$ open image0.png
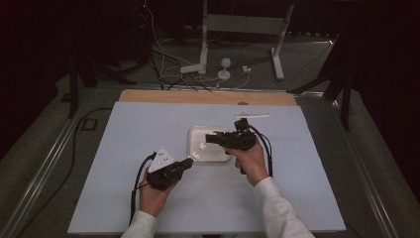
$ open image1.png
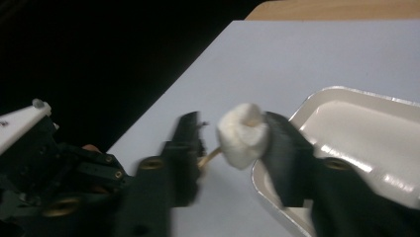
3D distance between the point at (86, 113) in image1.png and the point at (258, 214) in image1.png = 35 inches
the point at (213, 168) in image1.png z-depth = 12 inches
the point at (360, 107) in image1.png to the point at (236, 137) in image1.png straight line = 8 inches
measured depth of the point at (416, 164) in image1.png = 7 inches
